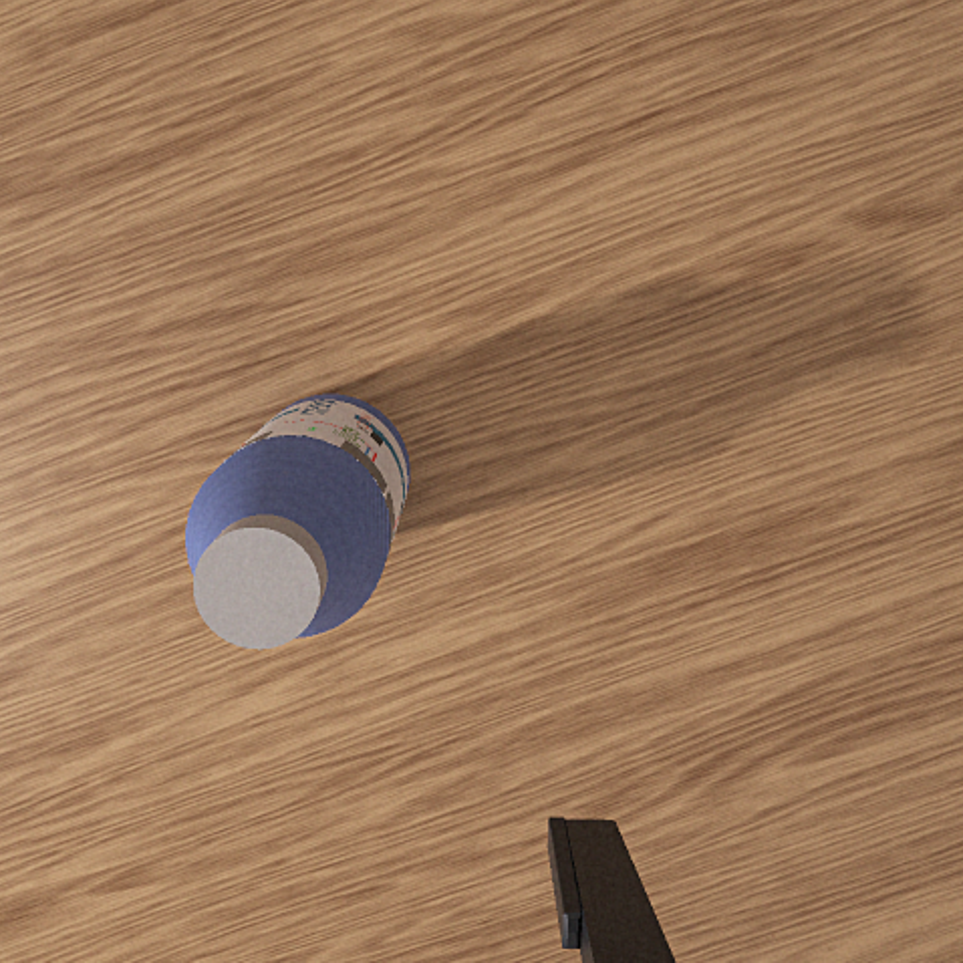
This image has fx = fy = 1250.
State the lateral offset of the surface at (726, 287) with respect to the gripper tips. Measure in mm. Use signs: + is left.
-124
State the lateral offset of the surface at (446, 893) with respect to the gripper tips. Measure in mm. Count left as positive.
-27
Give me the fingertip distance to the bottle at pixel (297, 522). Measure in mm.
159
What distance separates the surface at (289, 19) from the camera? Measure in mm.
403
